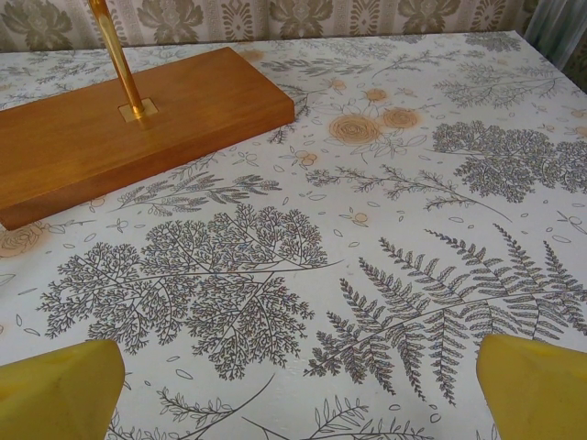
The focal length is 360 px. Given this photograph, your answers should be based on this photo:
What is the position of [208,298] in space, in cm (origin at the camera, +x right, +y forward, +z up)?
(-4.6, 18.9, -4.2)

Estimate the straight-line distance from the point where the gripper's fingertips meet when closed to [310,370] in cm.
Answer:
7.9

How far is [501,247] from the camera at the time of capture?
0.684 feet

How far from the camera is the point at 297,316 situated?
0.597 ft

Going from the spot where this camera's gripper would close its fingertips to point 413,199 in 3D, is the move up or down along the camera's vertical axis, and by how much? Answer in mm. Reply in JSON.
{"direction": "up", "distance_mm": 49}

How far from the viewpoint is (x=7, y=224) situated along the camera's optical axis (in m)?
0.218

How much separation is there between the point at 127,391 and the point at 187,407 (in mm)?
29

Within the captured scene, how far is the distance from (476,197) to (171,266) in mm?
196

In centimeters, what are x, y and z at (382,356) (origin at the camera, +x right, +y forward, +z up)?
(4.1, 16.8, -6.4)

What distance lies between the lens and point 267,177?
250 mm

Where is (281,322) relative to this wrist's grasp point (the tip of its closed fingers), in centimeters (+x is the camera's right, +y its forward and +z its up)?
(-0.9, 8.7, -1.6)

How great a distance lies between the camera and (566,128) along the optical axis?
0.284 m

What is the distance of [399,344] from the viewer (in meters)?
0.172

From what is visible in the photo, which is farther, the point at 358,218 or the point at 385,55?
the point at 385,55

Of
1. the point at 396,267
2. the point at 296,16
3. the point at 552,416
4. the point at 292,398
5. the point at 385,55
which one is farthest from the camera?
the point at 296,16

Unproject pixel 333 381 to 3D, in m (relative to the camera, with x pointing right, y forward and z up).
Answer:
(0.017, 0.161, -0.073)

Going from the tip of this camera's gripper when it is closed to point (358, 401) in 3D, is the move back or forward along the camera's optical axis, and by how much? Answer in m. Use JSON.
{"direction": "forward", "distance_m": 0.062}

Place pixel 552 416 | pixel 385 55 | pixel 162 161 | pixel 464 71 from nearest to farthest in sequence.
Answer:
pixel 552 416 → pixel 162 161 → pixel 464 71 → pixel 385 55

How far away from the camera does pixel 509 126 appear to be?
0.940 feet

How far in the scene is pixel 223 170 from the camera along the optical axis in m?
0.255

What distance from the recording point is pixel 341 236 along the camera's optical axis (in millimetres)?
215

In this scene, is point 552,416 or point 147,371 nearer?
point 552,416

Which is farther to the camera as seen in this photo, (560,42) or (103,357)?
(560,42)

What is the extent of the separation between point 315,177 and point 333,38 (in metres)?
0.228

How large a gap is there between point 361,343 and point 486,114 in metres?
0.232

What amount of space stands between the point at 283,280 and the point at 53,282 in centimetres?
12.8

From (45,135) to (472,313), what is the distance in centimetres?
30.2
